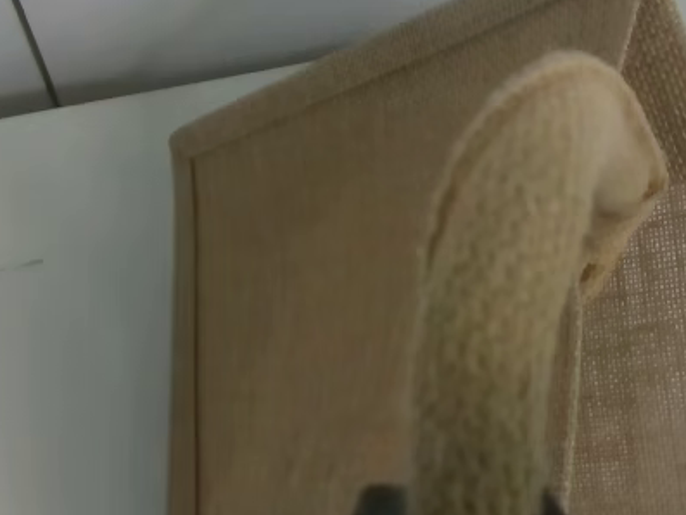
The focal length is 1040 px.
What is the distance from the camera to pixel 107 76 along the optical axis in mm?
409

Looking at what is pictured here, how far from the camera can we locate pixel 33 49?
378mm

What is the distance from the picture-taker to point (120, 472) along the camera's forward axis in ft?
1.241

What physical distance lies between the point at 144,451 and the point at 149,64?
0.144 metres

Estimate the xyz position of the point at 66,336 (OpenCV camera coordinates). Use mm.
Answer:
(-99, 29, 387)

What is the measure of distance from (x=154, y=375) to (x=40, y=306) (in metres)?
0.047

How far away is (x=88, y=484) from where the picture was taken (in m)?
0.376

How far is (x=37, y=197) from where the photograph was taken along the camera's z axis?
1.305ft

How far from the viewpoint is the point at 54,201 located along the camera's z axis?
0.398m

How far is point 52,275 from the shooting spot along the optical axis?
392mm

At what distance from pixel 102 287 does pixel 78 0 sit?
4.01 inches

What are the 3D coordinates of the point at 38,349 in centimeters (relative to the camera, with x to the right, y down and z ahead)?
(-10.8, 3.3, 38.5)

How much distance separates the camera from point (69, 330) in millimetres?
388

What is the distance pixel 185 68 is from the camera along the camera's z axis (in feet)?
1.365

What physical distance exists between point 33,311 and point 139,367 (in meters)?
0.042

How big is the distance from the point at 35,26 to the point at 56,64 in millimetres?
29

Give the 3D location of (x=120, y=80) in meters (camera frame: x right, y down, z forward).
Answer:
(-0.084, -0.067, 0.414)

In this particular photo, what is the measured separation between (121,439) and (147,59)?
140 mm
